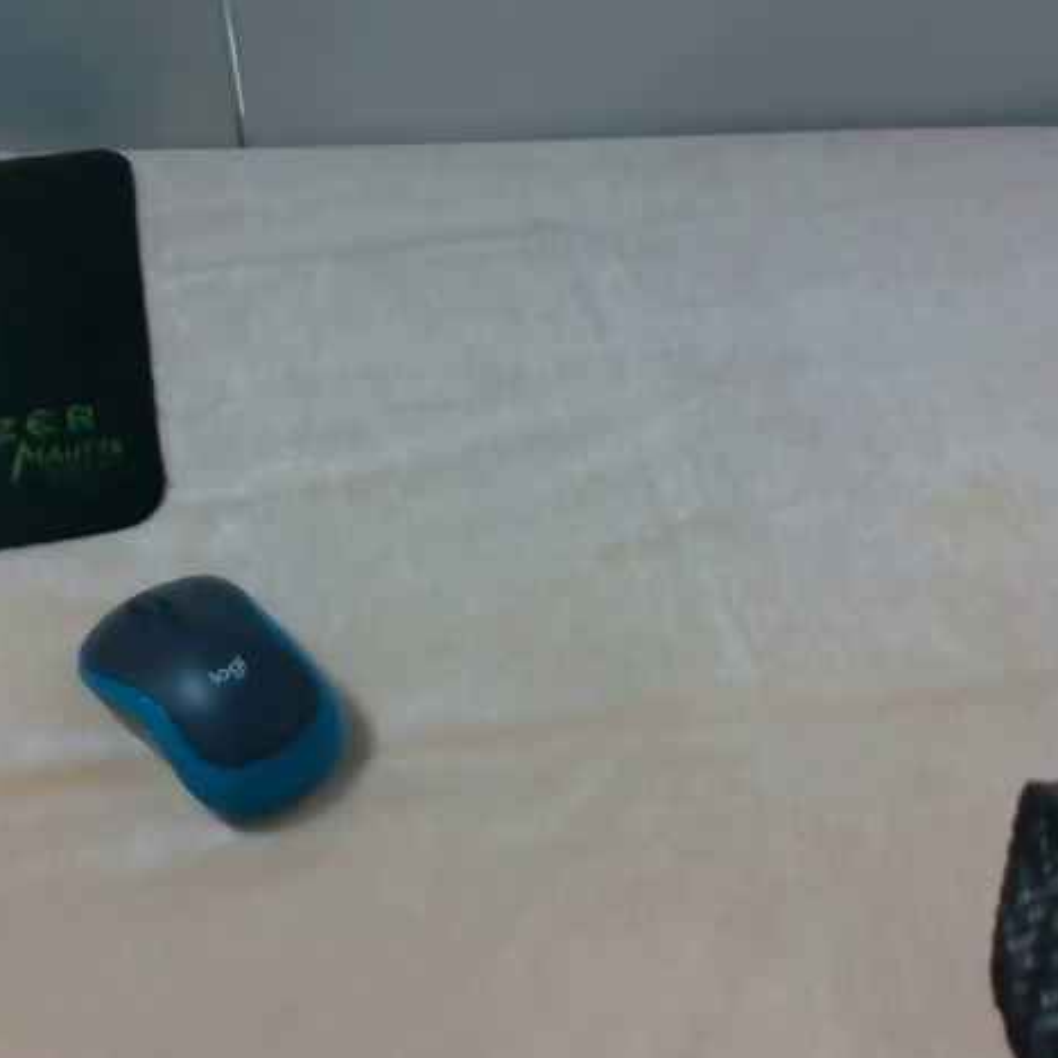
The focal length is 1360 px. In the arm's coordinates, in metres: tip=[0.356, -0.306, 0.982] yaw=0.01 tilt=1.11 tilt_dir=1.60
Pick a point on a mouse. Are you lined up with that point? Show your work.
Mouse: at (191, 661)
Where the gripper would land if lowered vertically: below the image
Error right in the image ≈ -0.080 m
Error up in the image ≈ 0.186 m
Image right, in the arm's axes = (cos(yaw), sin(yaw)) = (cos(0.01), sin(0.01)) = (1.000, 0.010)
Image up, in the arm's axes = (-sin(yaw), cos(yaw)) = (-0.010, 1.000)
Move = error right × image right + error up × image up = -0.080 × (1.000, 0.010) + 0.186 × (-0.010, 1.000) = (-0.082, 0.185) m
New position = tip + move = (0.356, -0.306) + (-0.082, 0.185) = (0.274, -0.121) m
Length of the move = √((-0.082)² + 0.185²) = 0.202 m
Lined up (within 0.02 m)? 0.202 ≥ 0.02, so no
